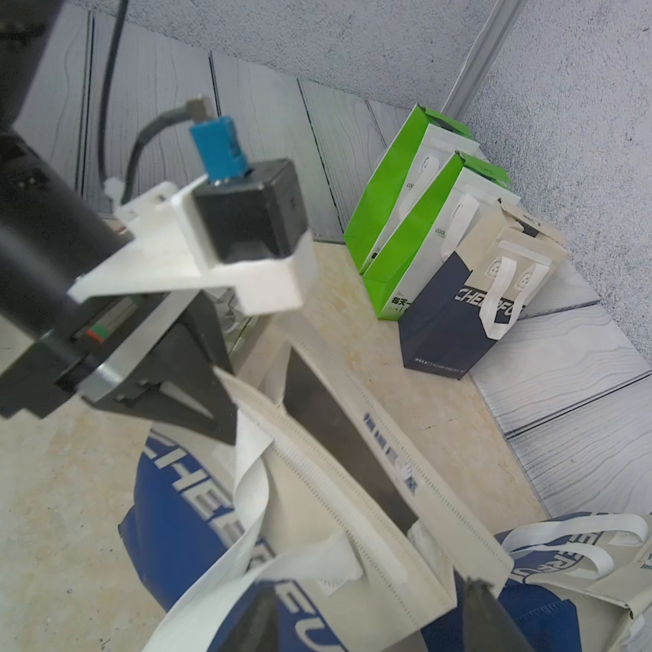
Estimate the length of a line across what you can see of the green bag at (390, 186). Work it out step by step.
Actual span ≈ 26.1 cm
Edges: (345, 231), (457, 122)
Span in pixels = √((457 − 345)² + (231 − 122)²) = 156 px
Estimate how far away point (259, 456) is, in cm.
19.8
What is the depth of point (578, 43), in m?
0.56
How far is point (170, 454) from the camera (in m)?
0.23
